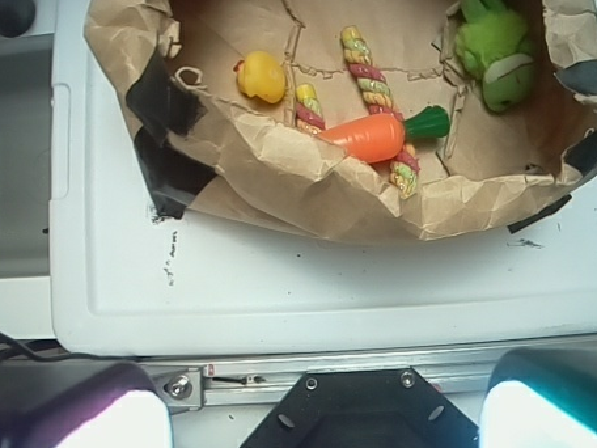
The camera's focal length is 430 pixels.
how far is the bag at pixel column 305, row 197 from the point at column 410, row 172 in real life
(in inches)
They're about 4.9in apart.
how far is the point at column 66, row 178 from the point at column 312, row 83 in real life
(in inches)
They're about 7.3in apart.
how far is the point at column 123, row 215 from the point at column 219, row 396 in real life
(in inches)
They're about 5.5in apart.
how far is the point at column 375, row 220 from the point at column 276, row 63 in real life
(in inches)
They're about 6.1in apart.
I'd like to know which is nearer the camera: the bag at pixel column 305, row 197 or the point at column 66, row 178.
Going with the bag at pixel column 305, row 197.
